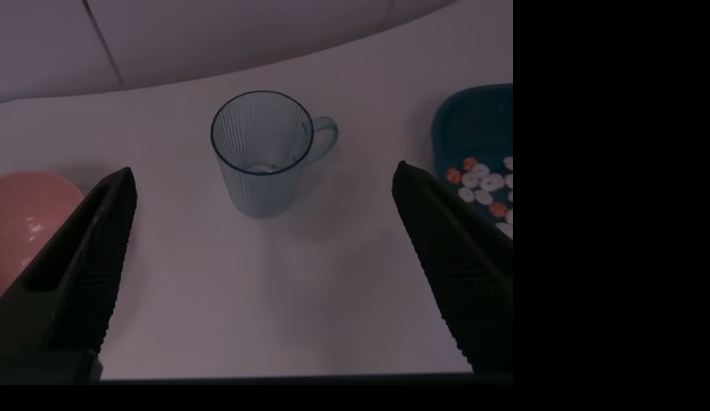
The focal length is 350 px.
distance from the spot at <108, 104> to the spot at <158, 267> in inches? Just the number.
9
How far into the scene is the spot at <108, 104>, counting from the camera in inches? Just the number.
18
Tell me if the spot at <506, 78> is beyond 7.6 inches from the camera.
yes
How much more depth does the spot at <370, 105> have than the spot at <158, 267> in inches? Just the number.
3
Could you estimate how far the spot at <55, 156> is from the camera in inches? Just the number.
16
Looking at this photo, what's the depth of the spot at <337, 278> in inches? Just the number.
13
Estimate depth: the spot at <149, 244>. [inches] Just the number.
14
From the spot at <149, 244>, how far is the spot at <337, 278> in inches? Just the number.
8
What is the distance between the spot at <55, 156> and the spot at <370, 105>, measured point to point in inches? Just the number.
15
